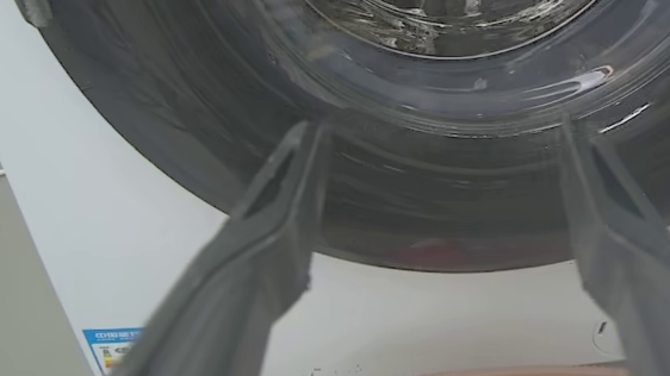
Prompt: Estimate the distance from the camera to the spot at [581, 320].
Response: about 0.526 m

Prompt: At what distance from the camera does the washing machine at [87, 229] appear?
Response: about 0.444 m

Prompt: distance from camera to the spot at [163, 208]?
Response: about 0.432 m

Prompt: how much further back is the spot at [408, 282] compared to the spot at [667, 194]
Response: about 0.129 m

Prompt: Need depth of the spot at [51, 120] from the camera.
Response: about 0.386 m

